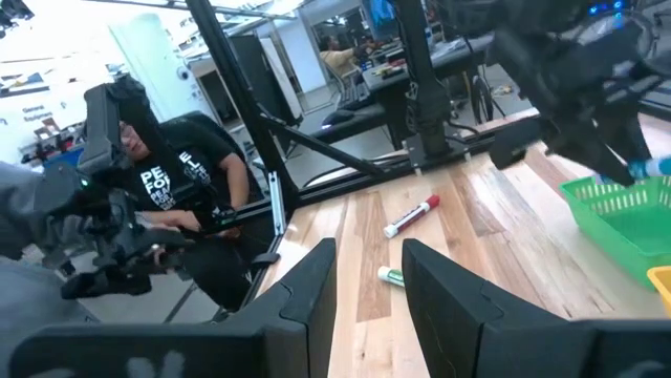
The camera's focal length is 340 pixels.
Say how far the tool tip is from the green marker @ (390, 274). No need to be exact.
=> ~371 millimeters
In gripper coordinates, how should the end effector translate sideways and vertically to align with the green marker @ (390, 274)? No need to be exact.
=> right by 62 millimeters, down by 212 millimeters
